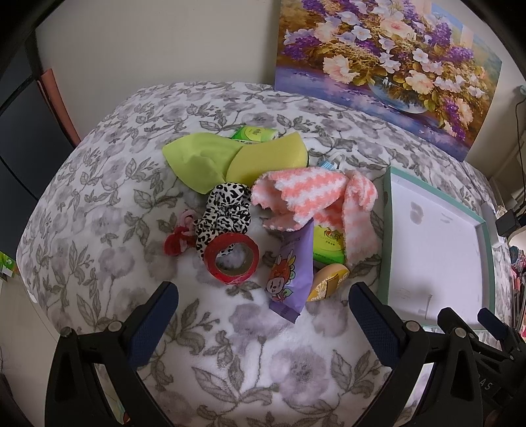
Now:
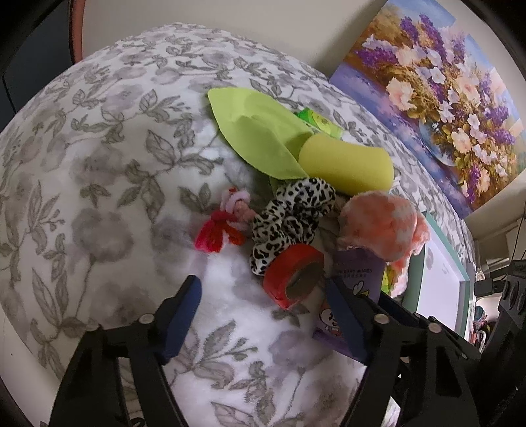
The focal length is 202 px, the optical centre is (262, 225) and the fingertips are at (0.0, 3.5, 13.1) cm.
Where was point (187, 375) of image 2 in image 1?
[173, 343]
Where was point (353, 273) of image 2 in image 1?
[288, 245]
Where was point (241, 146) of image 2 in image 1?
[189, 179]
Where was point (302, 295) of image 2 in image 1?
[246, 272]
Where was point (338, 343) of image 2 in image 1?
[284, 308]
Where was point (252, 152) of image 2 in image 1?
[195, 181]
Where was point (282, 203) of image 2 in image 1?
[211, 209]
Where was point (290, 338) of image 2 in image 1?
[245, 310]
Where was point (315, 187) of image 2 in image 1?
[223, 190]
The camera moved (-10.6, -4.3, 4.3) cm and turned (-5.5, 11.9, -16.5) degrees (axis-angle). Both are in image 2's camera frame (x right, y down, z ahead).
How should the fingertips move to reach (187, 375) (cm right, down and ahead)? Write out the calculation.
In image 1: (173, 343)
Lens distortion: too large to triangulate
Depth by eye ≈ 12.0 cm
Right of the camera ≈ -5.9 cm
Down from the camera ≈ 11.9 cm
Offset = (right, down, depth) − fingertips = (-5.9, 11.9, 12.0) − (0.0, 3.5, 13.1) = (-5.9, 8.4, -1.1) cm
If I closed now, would that point be between the fingertips? no
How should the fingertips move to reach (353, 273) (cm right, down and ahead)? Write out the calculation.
In image 1: (288, 245)
Lens distortion: too large to triangulate
Depth by eye ≈ 16.7 cm
Right of the camera ≈ 8.3 cm
Down from the camera ≈ 4.3 cm
Offset = (right, down, depth) − fingertips = (8.3, 4.3, 16.7) − (0.0, 3.5, 13.1) = (8.3, 0.8, 3.6) cm
If I closed now, would that point be between the fingertips? no
